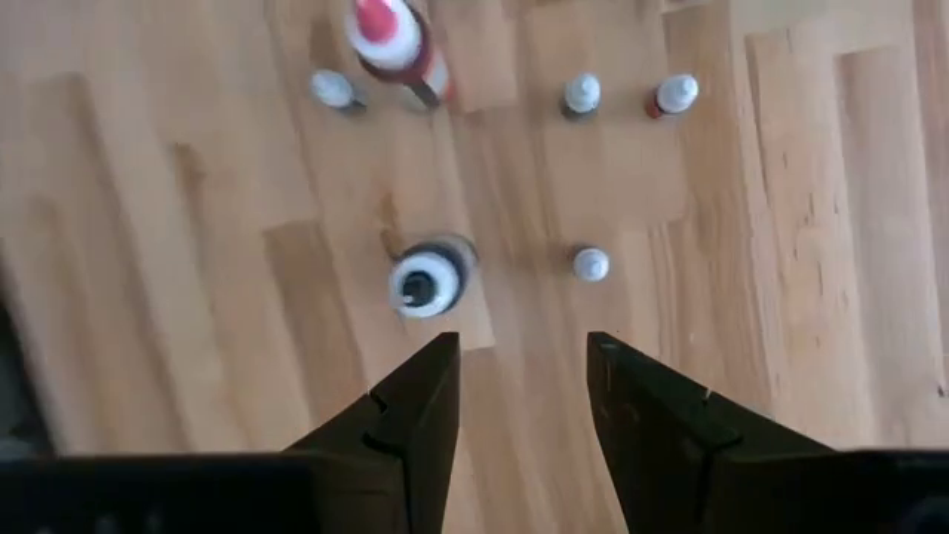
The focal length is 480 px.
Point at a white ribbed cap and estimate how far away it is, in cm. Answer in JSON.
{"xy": [676, 95], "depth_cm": 24.3}
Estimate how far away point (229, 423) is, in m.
0.330
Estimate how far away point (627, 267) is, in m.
0.299
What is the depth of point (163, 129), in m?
0.302
